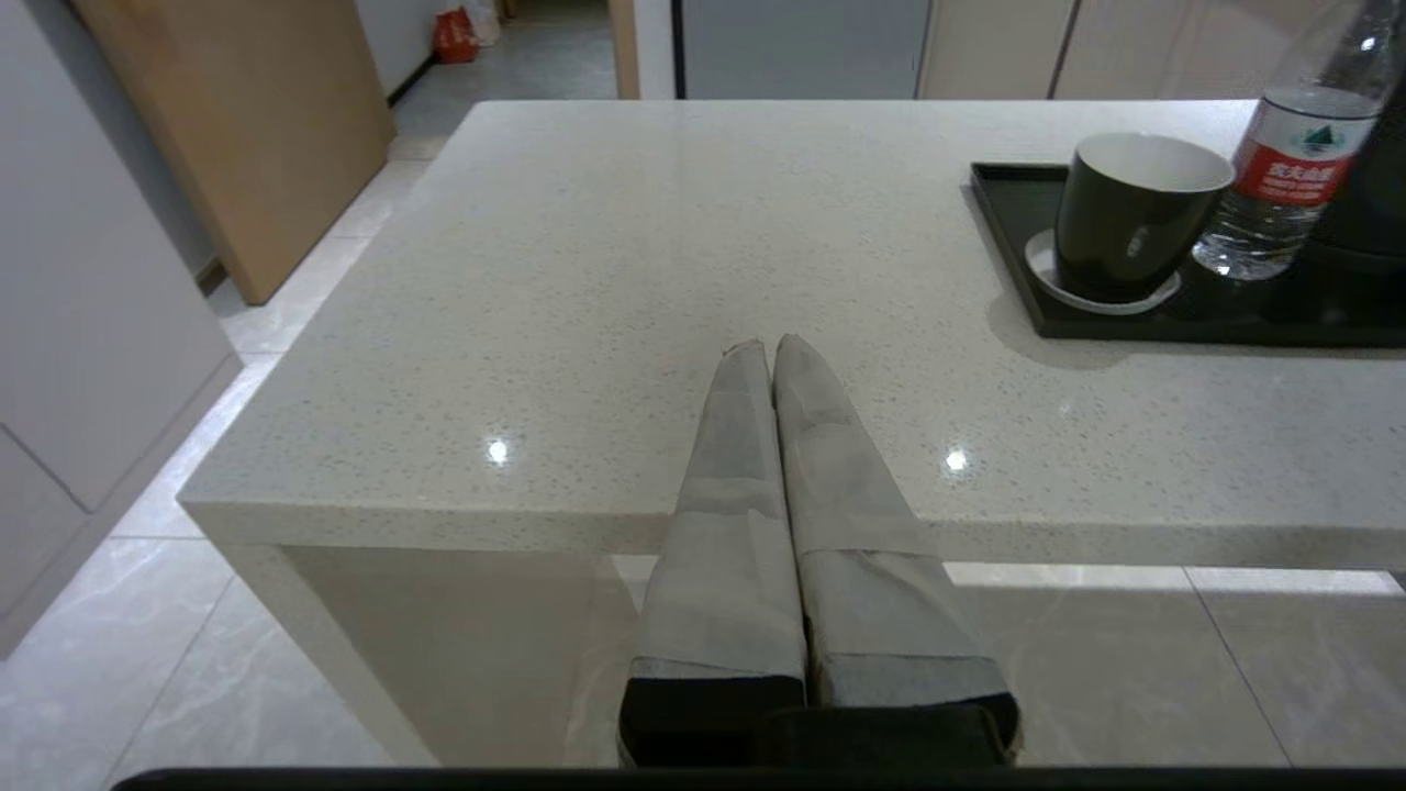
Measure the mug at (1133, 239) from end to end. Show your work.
True size: about 11.3 cm
Endpoints: (1116, 301), (1162, 136)
Apparent size = sqrt((1162 - 1116)^2 + (301 - 136)^2) = 171 px
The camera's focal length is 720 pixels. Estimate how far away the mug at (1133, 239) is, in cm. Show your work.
Depth = focal length * true size / apparent size = 720 * 11.3 / 171 = 47.6 cm
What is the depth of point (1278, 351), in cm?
46.8
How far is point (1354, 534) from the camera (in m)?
0.37
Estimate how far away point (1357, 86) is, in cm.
43.4
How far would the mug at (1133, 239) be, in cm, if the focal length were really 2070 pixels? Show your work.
Depth = focal length * true size / apparent size = 2070 * 11.3 / 171 = 136.8 cm
